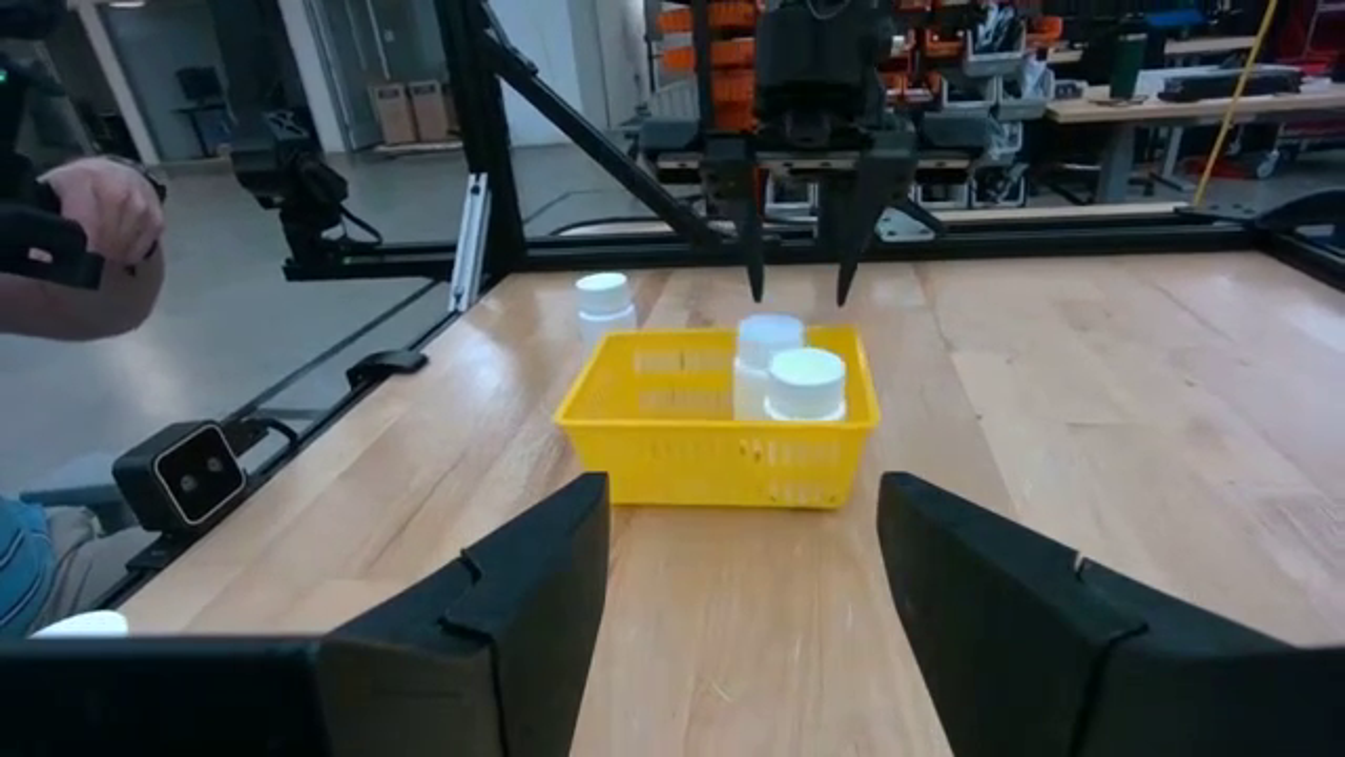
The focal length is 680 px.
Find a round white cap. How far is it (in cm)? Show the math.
Pixel: (805, 390)
Edges: (770, 380), (844, 386)
Apparent span = sqrt((844 - 770)^2 + (386 - 380)^2) = 74 px
True span: about 3.4 cm
Distance from the camera = focal length * true span / apparent span = 680 * 3.4 / 74 = 31.2 cm
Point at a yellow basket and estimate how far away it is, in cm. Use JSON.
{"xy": [669, 438], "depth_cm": 32.7}
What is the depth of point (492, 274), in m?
0.731
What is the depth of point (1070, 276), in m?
0.596
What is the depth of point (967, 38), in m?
1.878
